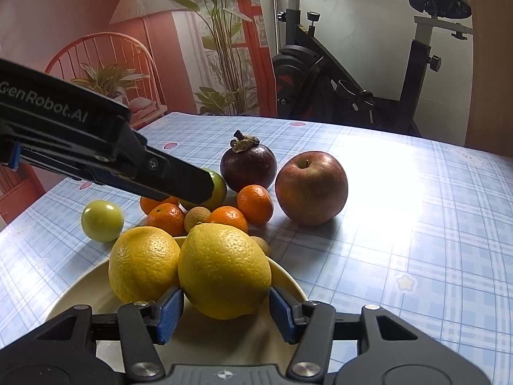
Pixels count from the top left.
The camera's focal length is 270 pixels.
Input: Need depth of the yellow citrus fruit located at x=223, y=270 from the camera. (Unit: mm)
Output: 134 millimetres
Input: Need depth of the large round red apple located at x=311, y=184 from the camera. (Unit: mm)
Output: 210 millimetres
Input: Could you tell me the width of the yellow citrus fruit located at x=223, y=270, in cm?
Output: 5.1 centimetres
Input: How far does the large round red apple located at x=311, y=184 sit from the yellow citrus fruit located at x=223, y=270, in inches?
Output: 4.6 inches
